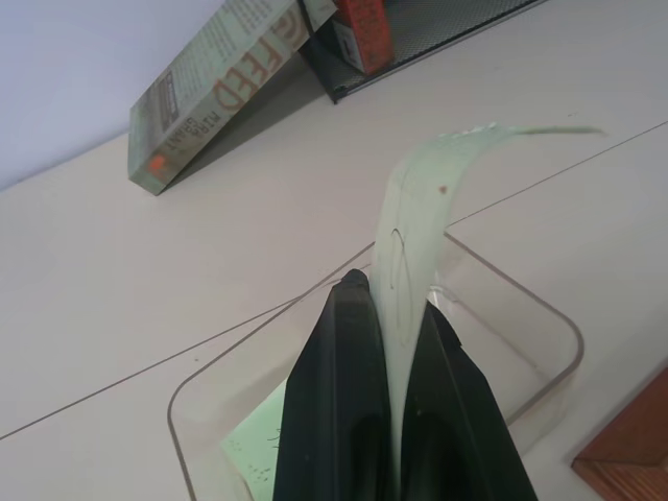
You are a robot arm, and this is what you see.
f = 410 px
### Estimate the camera's range to pixel column 192, row 174. Give it in centimeters.
44 cm

### Tell me the distance from the viewpoint to pixel column 124, row 376. Give it in centimeters.
28 cm

### Estimate the real-world distance between pixel column 124, row 376 and pixel column 147, row 359. Give it in centimeters.
2 cm

### Depth of pixel column 534, row 447 from the viewer, in centimeters?
17 cm

### Tell me the distance from the viewpoint to pixel column 192, row 357. Give it in centimeters.
27 cm

